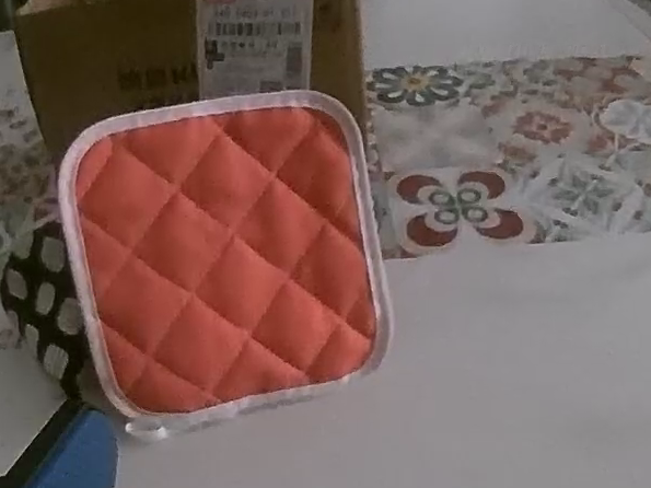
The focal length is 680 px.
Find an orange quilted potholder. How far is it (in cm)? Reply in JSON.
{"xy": [220, 225], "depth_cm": 30.8}
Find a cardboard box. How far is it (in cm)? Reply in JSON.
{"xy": [117, 33], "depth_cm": 40.0}
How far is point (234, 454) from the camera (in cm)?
29.7
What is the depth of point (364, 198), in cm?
33.4
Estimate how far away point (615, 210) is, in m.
0.449
